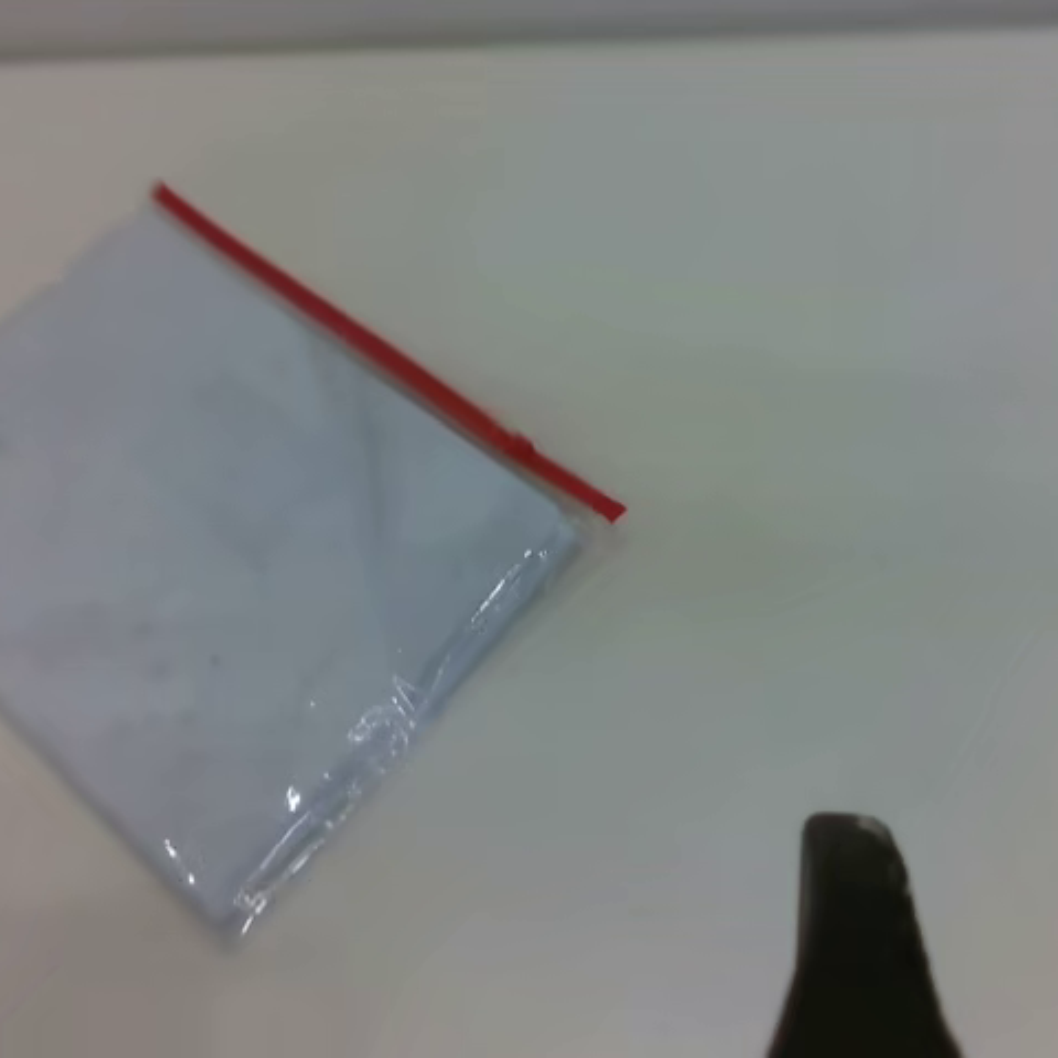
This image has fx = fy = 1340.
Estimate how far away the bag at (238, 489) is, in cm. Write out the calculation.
Physical size ≈ 22.8 cm
Edge pixels: (20, 729), (378, 337)
Size in the image = √((378 − 20)² + (729 − 337)²) = 531 px
Distance from the camera = focal length × physical size / size in the image = 1340 × 22.8 / 531 = 57.5 cm
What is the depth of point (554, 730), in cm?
53.5
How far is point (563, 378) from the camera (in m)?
0.608
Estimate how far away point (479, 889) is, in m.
0.510
